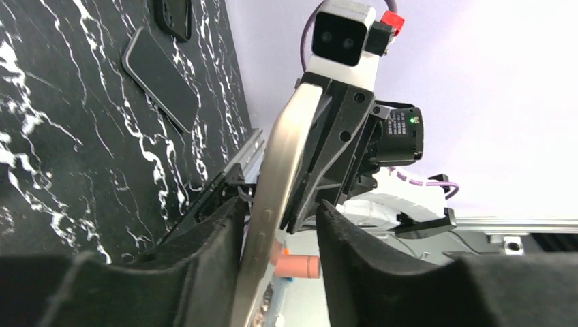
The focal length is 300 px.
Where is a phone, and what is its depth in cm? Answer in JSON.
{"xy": [147, 64], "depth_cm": 37.5}
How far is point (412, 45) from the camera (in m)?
0.62
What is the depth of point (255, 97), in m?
0.75
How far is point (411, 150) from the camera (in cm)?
29.3
